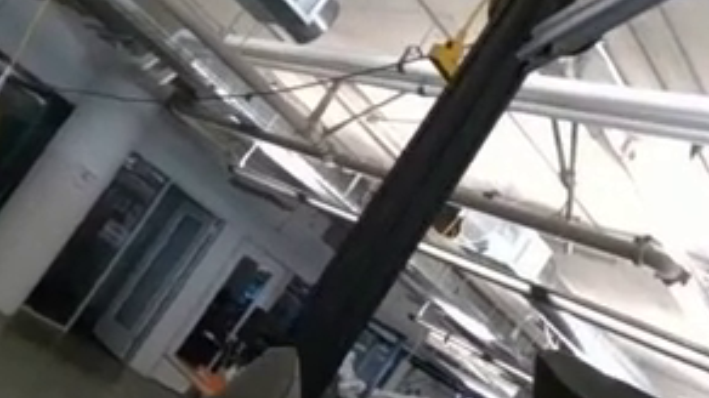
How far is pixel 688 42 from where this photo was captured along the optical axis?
10.279 ft

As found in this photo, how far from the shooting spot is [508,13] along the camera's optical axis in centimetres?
54.3

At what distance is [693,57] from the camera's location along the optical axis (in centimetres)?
318.4

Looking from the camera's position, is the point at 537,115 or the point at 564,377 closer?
the point at 564,377

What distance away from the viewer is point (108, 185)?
5.682m

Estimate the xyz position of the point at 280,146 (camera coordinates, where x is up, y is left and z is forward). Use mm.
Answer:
(373, 544, 5821)

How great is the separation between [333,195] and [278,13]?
1978 millimetres

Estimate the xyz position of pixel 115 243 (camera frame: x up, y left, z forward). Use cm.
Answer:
(-33.3, 173.7, 567.8)

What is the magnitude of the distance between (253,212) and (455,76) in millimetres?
5506

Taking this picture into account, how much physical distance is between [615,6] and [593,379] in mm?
465

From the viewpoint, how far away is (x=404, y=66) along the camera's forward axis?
13.536ft

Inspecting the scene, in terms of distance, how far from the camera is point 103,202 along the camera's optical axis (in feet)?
18.631

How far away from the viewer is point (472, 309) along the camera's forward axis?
18.608ft

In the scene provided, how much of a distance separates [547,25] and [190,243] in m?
5.440

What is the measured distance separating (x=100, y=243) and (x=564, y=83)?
3660 mm

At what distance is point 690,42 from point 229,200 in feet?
12.055

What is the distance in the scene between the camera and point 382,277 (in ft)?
1.679

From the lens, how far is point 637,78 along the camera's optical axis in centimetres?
353.8

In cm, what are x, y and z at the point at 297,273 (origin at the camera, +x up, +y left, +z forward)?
(-57.1, 43.3, 595.1)
